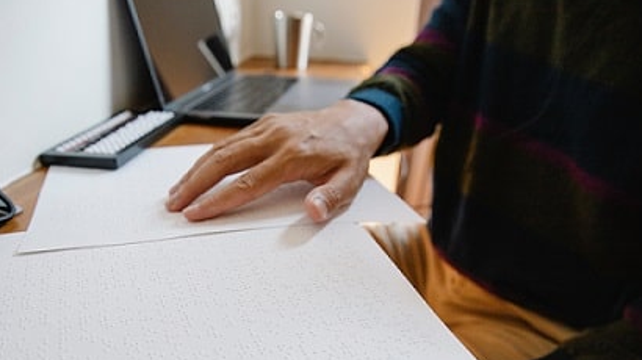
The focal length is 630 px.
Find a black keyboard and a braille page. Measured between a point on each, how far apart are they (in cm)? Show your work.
Black keyboard: at (111, 140), depth ≈ 55.3 cm
Braille page: at (149, 215), depth ≈ 43.4 cm
Difference in the image plane ≈ 9.1 cm
Depth difference = 55.3 - 43.4 = 11.9 cm
Straight-line distance = √(difference in the image plane² + depth difference²) = √(9.1² + 11.9²) = 15.0 cm
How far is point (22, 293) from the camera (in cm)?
34.5
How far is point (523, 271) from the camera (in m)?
0.56
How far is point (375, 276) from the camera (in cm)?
36.6
